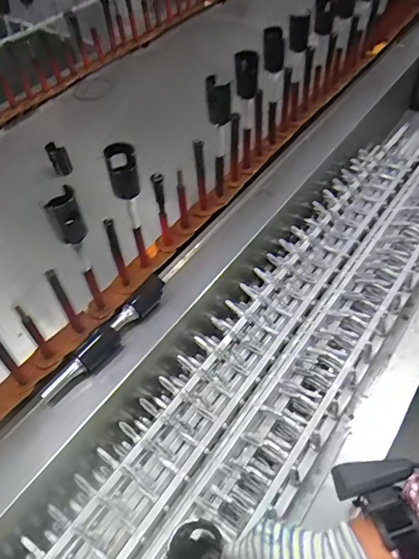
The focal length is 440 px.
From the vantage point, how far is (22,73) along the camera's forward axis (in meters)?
1.06

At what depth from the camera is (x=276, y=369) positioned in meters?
0.73

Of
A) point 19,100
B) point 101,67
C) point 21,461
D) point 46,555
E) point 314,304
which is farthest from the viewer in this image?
point 101,67

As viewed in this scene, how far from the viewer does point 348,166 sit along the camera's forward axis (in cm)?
103.2

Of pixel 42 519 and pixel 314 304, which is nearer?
pixel 42 519

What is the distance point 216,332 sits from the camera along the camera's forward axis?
2.587ft

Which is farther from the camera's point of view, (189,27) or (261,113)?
(189,27)

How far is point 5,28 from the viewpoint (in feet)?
4.31

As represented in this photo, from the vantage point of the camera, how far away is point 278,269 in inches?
34.17

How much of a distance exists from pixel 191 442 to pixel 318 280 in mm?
375

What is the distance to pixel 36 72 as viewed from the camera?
1.08 metres

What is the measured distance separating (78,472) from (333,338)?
1.505 ft

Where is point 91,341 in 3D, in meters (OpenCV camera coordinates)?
(-0.178, 0.094, 0.659)

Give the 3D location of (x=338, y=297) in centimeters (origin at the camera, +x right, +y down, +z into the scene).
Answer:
(23.6, 3.3, 79.8)

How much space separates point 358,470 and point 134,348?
39.5 centimetres

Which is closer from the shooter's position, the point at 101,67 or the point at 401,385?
the point at 401,385

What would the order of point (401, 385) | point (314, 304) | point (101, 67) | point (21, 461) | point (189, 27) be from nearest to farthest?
point (21, 461) < point (314, 304) < point (401, 385) < point (101, 67) < point (189, 27)

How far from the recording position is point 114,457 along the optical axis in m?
0.66

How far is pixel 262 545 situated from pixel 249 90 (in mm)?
680

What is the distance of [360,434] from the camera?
902mm

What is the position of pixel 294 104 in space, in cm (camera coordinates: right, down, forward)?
(18.3, -37.7, 93.8)

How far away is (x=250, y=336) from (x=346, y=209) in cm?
39.0

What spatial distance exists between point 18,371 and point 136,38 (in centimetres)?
112.7
